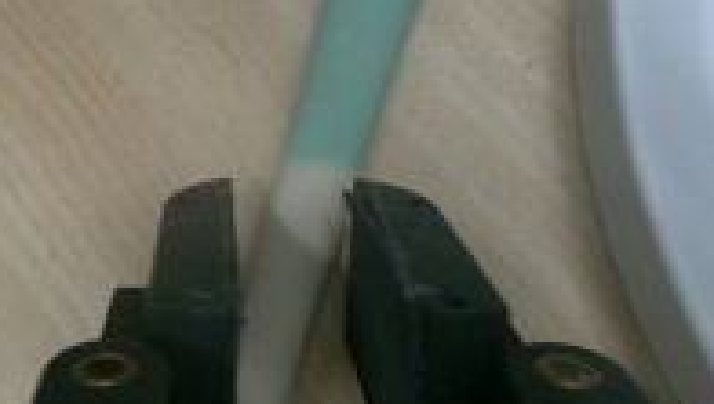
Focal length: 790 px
- quick q: the spatula at x=373, y=16 under 19 cm from the cam?
A) No
B) Yes
- B
- depth from camera for the surface at x=194, y=100
A) 11.5 cm
B) 5.9 cm
C) 3.1 cm
D) 22.3 cm
- A
- The surface at x=329, y=329 is less than 5 cm from camera, true?
A) Yes
B) No
- B
- Let me know the depth of the surface at x=424, y=143.
A) 11.8 cm
B) 7.4 cm
C) 4.6 cm
D) 2.9 cm
- A
- What depth would a depth sensor at the camera report for the surface at x=278, y=365?
A) 5.2 cm
B) 21.6 cm
C) 10.6 cm
- C
- Straight-line distance, the surface at x=526, y=307 to the spatula at x=373, y=16?
A) 4.6 cm
B) 9.9 cm
- A
- How far away from the viewer does the surface at x=526, y=307 sit?
A) 11.6 cm
B) 74.8 cm
C) 21.6 cm
D) 40.2 cm
- A
- How far do you reckon the surface at x=194, y=100 is from the surface at x=329, y=329?
A) 6.5 cm
B) 11.0 cm
C) 3.9 cm
- C
